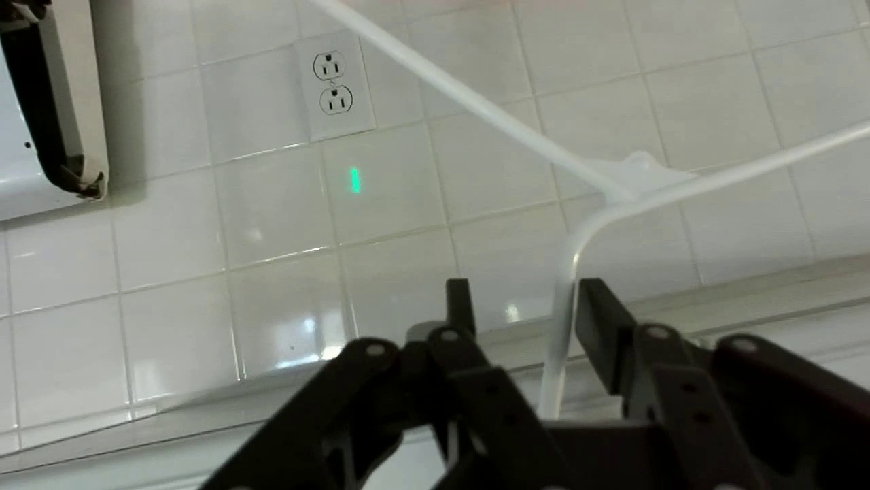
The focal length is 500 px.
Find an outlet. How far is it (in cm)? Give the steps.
Pixel: (334, 84)
Opposite edges: (323, 35), (344, 135)
Span in pixels = sqrt((344 - 323)**2 + (135 - 35)**2) = 102 px
True span ~ 11.9 cm
Depth = focal length * true span / span in pixels = 500 * 11.9 / 102 = 58.3 cm
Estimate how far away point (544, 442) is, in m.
0.081
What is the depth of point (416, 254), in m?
0.525
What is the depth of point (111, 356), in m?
0.522
